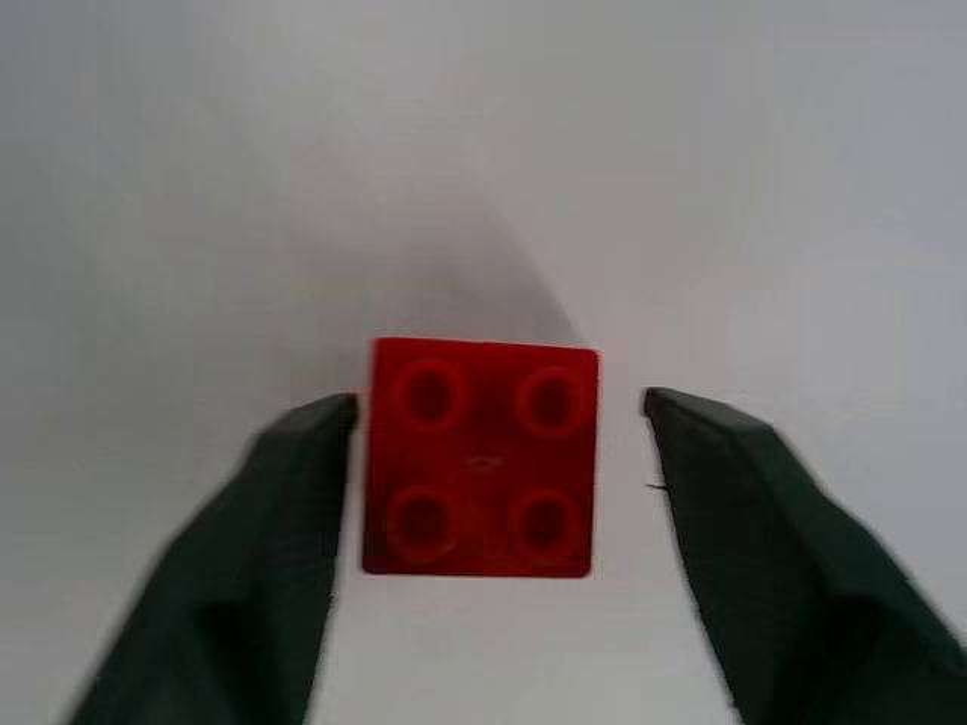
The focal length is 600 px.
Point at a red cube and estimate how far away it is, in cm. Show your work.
Pixel: (484, 455)
Opposite edges: (366, 455), (594, 463)
Size in pixels = sqrt((594 - 366)^2 + (463 - 455)^2) = 228 px
Physical size: about 3.4 cm
Depth = focal length * physical size / size in pixels = 600 * 3.4 / 228 = 8.9 cm
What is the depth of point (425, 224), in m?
0.12
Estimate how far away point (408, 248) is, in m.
0.12
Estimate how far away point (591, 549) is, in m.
0.09
